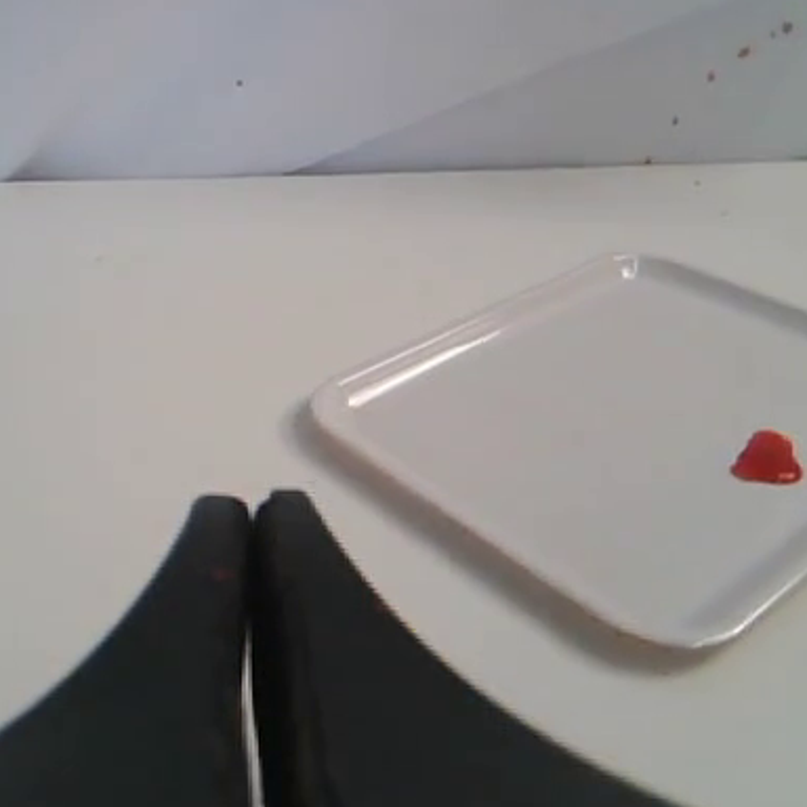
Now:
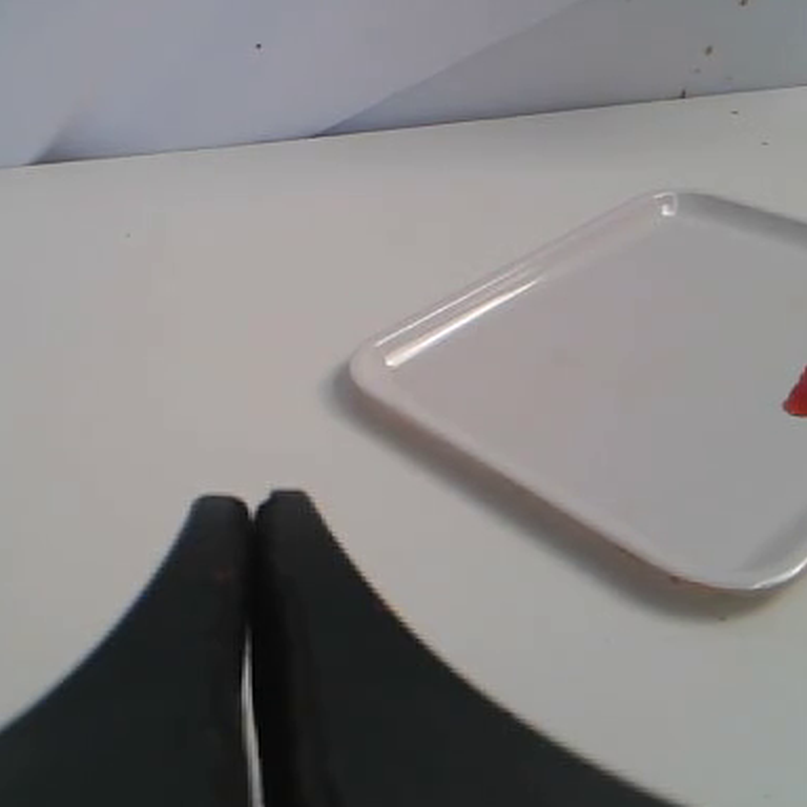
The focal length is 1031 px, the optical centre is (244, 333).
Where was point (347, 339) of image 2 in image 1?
[309, 378]
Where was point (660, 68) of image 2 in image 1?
[628, 135]
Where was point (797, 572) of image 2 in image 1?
[738, 632]
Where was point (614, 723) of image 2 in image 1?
hidden
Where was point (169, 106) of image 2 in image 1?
[148, 134]
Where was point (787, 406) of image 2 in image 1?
[734, 470]
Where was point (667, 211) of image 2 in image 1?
[627, 273]
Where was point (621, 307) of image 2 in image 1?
[579, 363]
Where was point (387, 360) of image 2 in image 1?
[349, 400]
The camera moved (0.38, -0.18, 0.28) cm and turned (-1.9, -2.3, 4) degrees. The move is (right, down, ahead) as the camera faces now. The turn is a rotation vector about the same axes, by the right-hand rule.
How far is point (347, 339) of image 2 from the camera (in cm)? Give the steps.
Match in image 1: (309, 378)
Lens distortion: small
Corrected for the turn = (309, 378) rotated by (1.9, 2.3, -4) degrees = (352, 338)
Disparity in x = 352 − 347 = 5 px, too small to triangulate
Estimated depth ≈ 47.2 cm
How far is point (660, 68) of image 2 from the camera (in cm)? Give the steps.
Match in image 1: (628, 135)
Lens distortion: small
Corrected for the turn = (628, 135) rotated by (1.9, 2.3, -4) degrees = (663, 67)
Disparity in x = 663 − 660 = 3 px, too small to triangulate
Estimated depth ≈ 66.5 cm
